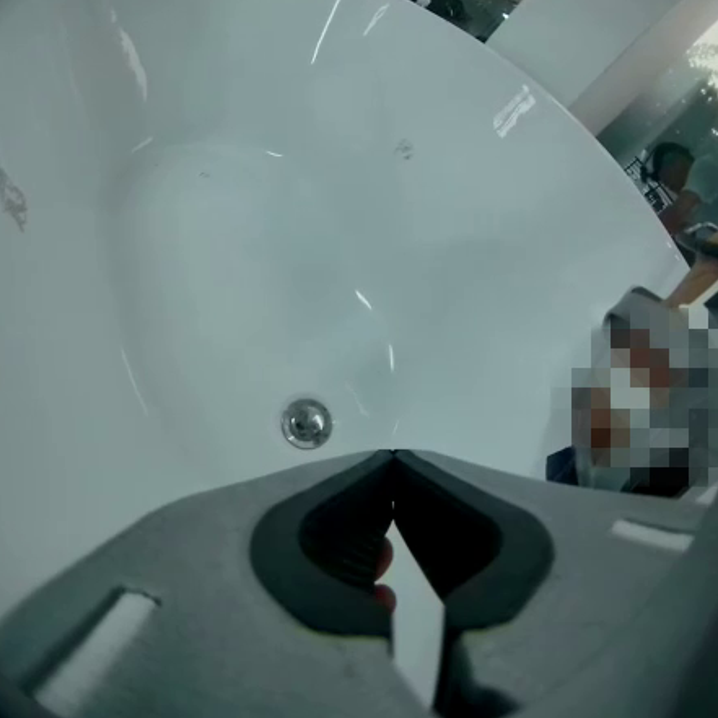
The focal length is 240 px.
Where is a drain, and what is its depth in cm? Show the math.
Pixel: (306, 422)
Edges: (280, 423), (331, 423)
Size in pixels = 331 - 280 = 51 px
True size ≈ 7.1 cm
Depth = focal length * true size / size in pixels = 240 * 7.1 / 51 = 33.4 cm
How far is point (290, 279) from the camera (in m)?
0.38
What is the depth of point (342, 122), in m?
0.37
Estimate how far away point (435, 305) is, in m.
0.36
